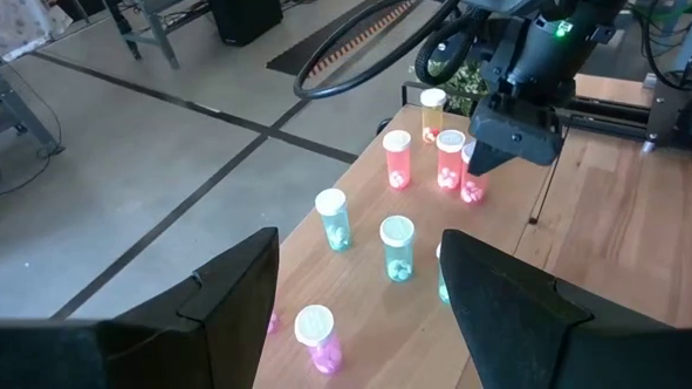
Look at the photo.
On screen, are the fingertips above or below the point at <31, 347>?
above
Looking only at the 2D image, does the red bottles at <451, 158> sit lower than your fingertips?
no
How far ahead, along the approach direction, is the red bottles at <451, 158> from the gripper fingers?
10.7 inches
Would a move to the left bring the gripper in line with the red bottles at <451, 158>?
no
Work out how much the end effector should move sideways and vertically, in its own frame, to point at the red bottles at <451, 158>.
right by 4.3 inches, down by 2.1 inches
